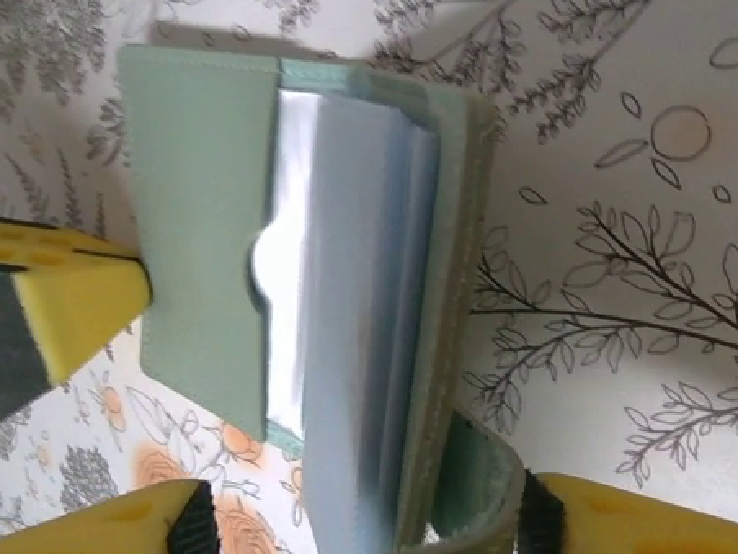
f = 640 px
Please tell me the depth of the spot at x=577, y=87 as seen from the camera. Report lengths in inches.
4.4
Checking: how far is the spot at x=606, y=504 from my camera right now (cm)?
8.0
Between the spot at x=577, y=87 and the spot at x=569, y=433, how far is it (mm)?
67
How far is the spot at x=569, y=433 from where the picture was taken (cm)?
12.8
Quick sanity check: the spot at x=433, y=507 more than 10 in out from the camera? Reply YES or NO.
NO
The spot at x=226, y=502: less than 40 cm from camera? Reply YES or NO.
YES
